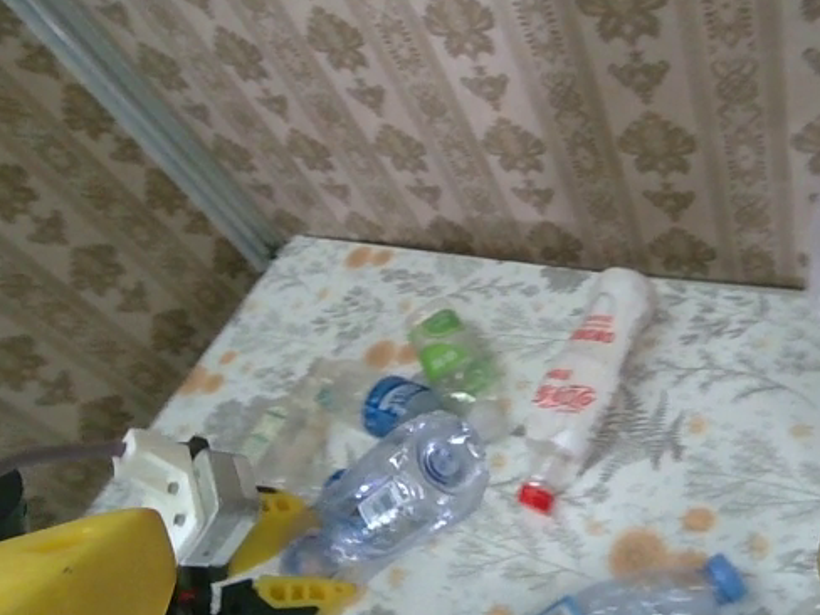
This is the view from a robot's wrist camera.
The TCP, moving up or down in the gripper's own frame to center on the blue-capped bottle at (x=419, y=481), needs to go 17.2 centimetres down.
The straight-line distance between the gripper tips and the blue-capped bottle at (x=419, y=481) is 27.1 centimetres.
